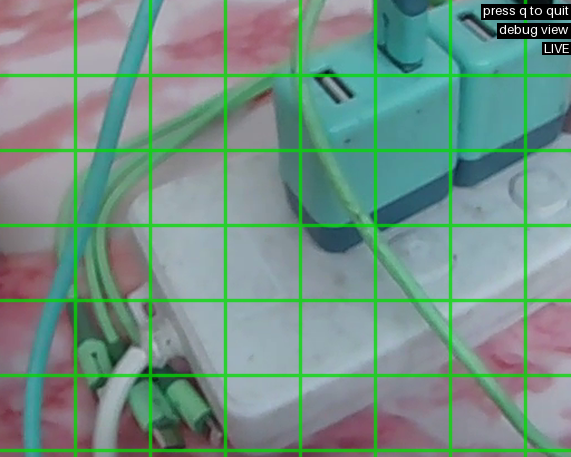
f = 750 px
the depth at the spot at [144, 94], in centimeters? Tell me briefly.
The depth is 28.9 cm.
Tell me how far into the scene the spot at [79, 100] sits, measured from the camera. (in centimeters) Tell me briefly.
The spot at [79, 100] sits about 28.9 cm away.
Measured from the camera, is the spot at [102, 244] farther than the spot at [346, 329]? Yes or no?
yes
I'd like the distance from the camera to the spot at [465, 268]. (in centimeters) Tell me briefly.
The depth is 18.9 cm.
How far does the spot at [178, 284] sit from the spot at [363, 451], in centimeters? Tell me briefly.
It's about 6.5 cm.
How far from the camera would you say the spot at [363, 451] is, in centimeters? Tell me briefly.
Close to 19.0 cm.
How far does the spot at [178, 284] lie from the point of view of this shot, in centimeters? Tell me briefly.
Looks like 19.2 cm.
